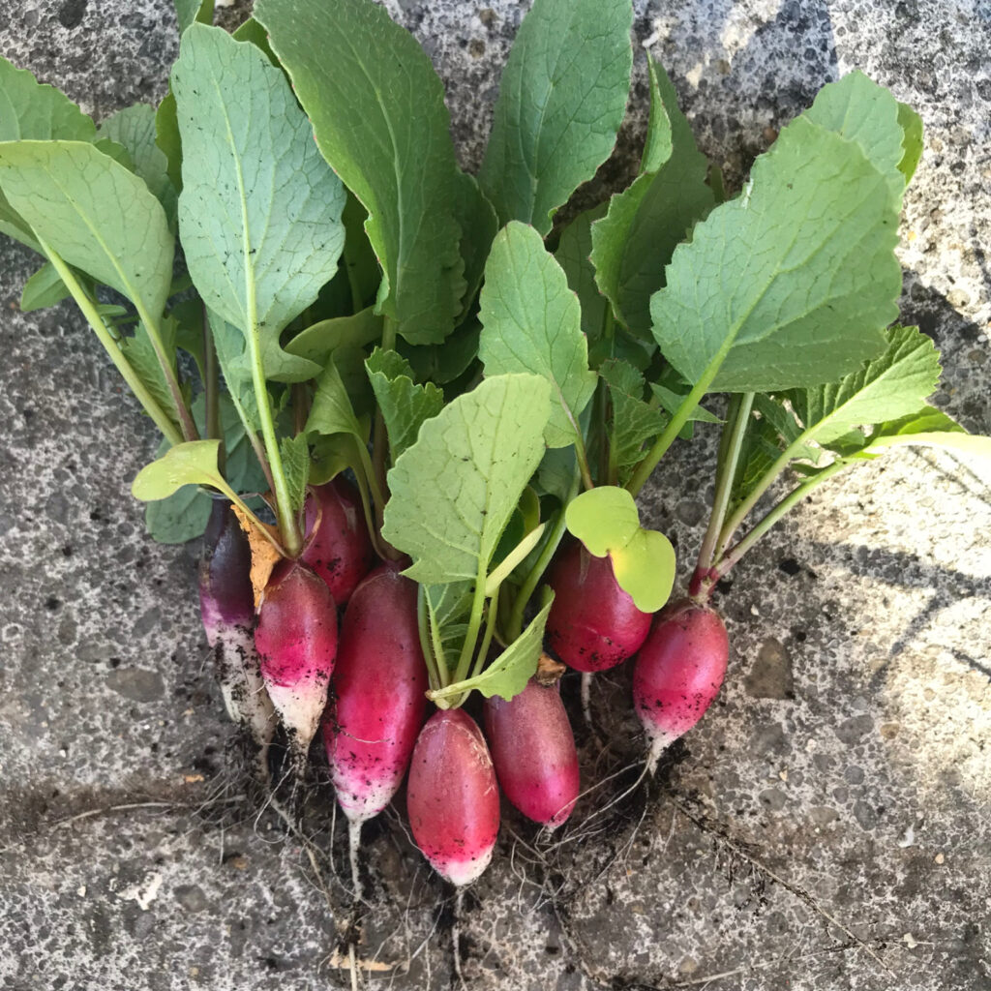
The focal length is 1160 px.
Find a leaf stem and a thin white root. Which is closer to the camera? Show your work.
Leaf stem: at (112, 345), depth ≈ 26.4 cm
Thin white root: at (354, 856), depth ≈ 29.5 cm
Depths: 26.4 < 29.5
Closer to the camera: leaf stem
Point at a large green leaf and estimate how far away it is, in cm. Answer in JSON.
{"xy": [253, 194], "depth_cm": 24.1}
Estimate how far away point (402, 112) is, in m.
0.248
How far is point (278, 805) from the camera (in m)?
0.296
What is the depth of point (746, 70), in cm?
29.1
